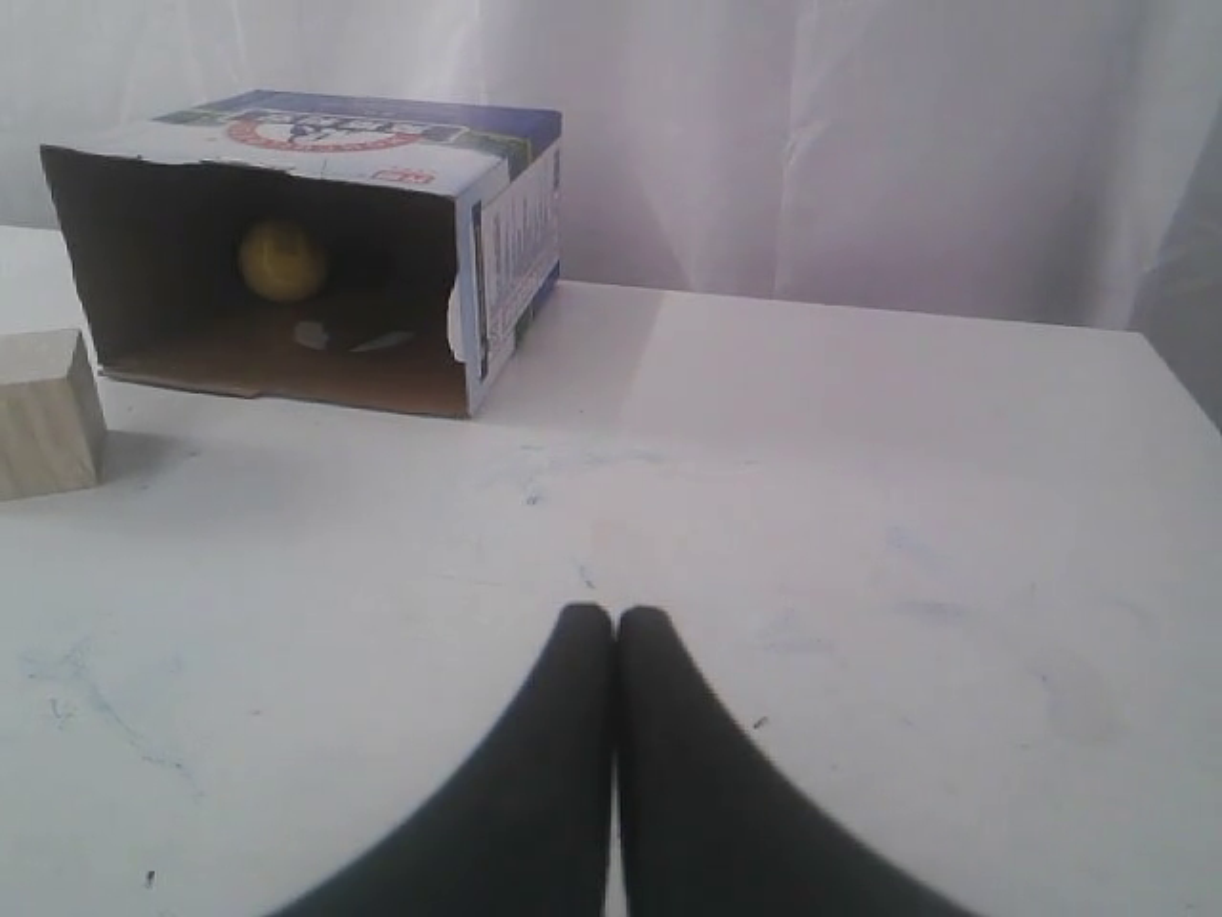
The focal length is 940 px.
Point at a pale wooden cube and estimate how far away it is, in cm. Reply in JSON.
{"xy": [48, 409], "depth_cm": 45.4}
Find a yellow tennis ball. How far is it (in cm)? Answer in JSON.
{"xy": [279, 260], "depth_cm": 66.4}
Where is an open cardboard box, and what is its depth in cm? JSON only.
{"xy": [501, 237], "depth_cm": 55.9}
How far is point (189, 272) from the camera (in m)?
0.639
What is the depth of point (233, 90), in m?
0.801
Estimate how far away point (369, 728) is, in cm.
34.8
